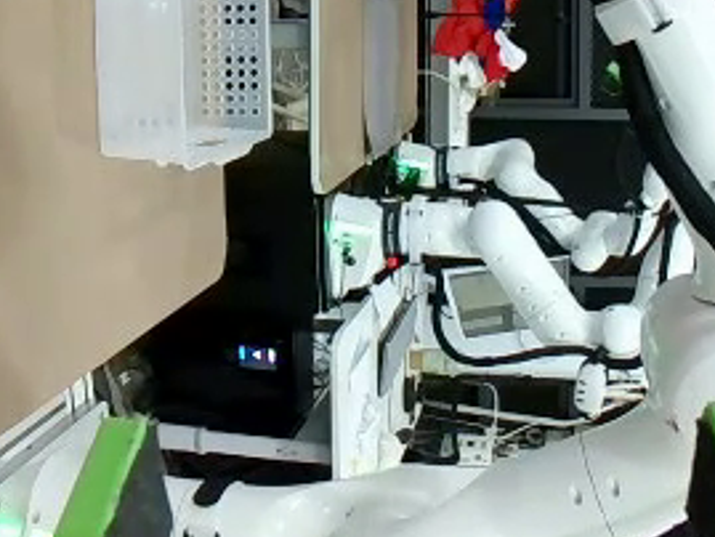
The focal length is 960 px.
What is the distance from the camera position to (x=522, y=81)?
439.6cm

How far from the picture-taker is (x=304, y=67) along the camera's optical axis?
193.0 centimetres

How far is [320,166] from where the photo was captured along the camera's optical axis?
1.86 meters

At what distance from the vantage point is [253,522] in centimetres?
82.3

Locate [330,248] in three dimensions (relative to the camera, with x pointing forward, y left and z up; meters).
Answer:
(1.971, 0.055, 0.040)

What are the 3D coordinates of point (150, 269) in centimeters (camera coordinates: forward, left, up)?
(80.3, 17.6, -0.3)

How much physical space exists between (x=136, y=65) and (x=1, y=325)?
8.47 inches

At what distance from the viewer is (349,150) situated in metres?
2.05

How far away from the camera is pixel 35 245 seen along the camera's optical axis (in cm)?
62.0

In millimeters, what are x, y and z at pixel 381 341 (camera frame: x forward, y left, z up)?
(2294, -55, -176)

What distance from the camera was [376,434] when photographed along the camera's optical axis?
91.40 inches

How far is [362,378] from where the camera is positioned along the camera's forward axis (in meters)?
2.16

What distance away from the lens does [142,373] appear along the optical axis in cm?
284.6
